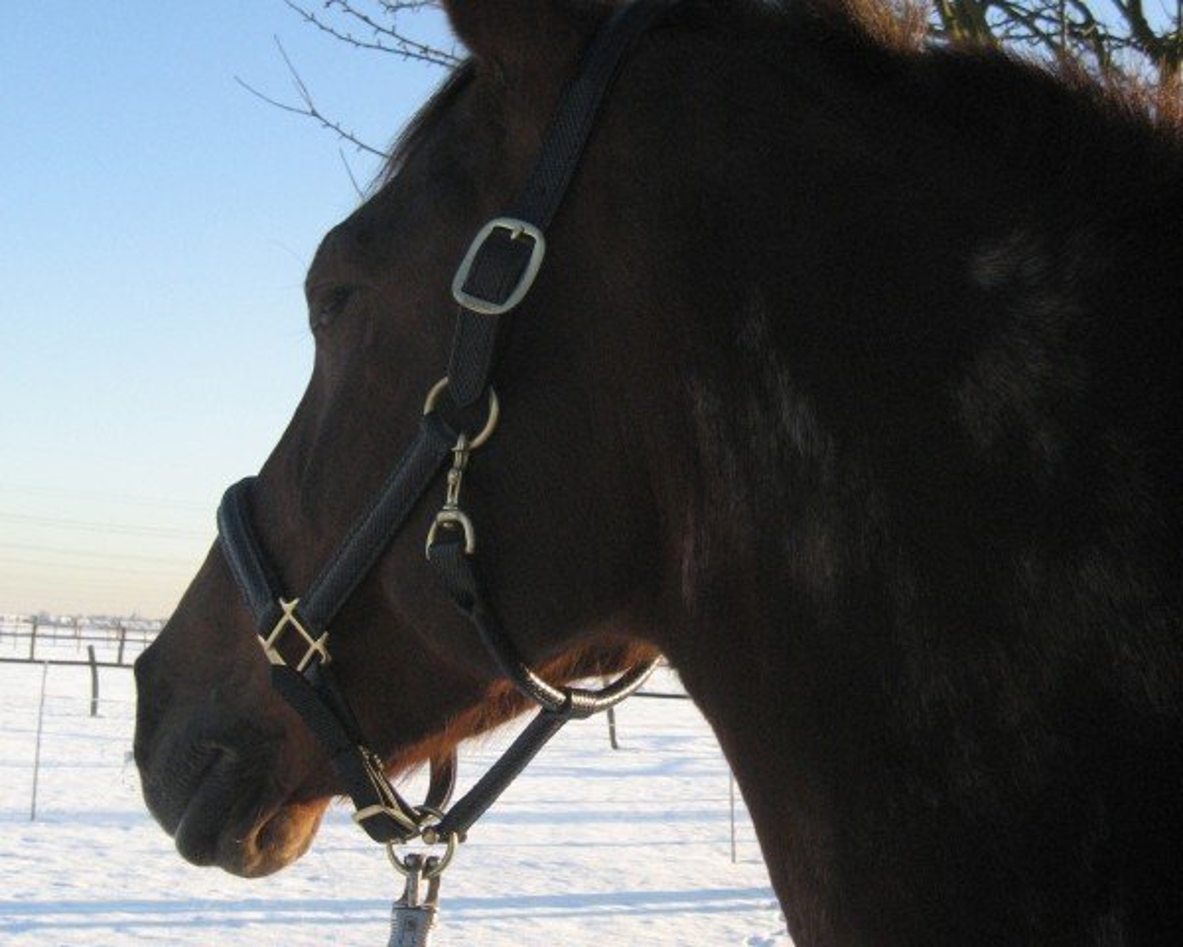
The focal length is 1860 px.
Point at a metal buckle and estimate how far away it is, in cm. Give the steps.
Pixel: (523, 279)
Edges: (468, 308), (531, 223)
Size in the image = √((531 − 468)² + (308 − 223)²) = 106 px
Real size ≈ 6.0 cm
Depth = focal length × real size / size in the image = 1860 × 6.0 / 106 = 105.3 cm
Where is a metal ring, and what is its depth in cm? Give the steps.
Pixel: (487, 421)
Edges: (428, 391), (495, 427)
Size in the image = √((495 − 428)² + (427 − 391)²) = 76 px
Real size ≈ 4.4 cm
Depth = focal length × real size / size in the image = 1860 × 4.4 / 76 = 107.7 cm
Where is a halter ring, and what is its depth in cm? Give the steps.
Pixel: (442, 859)
Edges: (399, 873), (458, 833)
Size in the image = √((458 − 399)² + (873 − 833)²) = 71 px
Real size ≈ 4.7 cm
Depth = focal length × real size / size in the image = 1860 × 4.7 / 71 = 123.1 cm
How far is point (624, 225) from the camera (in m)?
1.06
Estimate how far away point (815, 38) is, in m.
1.07
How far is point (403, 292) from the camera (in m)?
1.13
